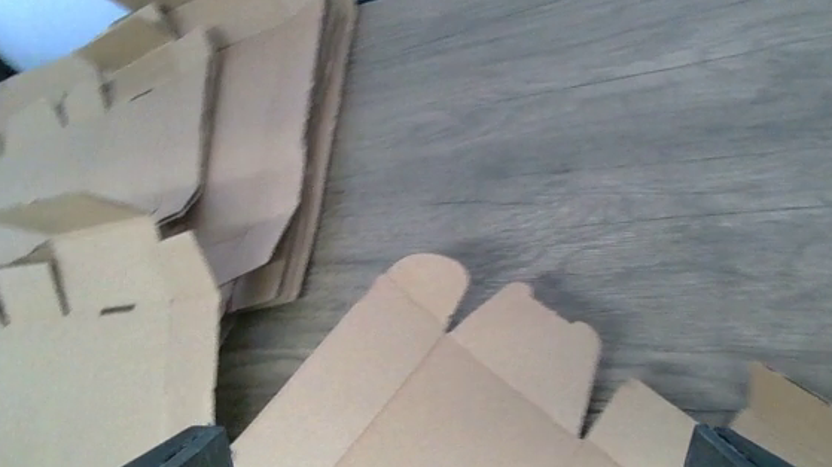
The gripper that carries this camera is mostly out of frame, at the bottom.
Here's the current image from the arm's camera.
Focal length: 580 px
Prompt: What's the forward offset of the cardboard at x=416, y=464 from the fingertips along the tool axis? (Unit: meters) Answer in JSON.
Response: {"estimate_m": 0.162}

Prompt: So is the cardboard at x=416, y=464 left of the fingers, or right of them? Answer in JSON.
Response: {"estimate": "left"}

